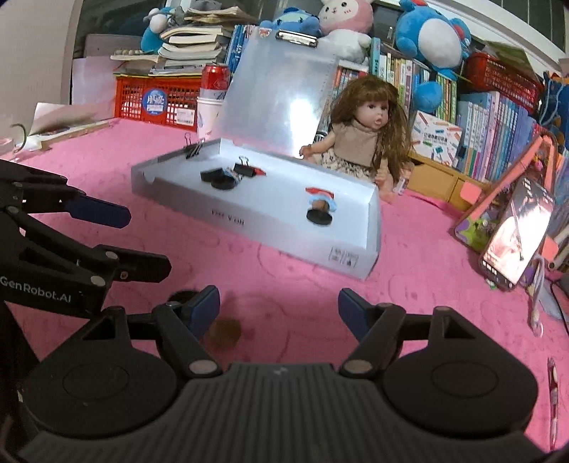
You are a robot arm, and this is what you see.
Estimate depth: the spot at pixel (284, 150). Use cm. 54.7 centimeters
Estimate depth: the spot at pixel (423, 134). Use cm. 50.6 centimeters
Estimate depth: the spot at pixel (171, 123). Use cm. 65.3 centimeters
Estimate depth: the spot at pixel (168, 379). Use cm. 4.9 centimeters
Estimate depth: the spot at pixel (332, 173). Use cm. 44.0 centimeters
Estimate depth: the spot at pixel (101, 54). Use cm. 54.3 centimeters
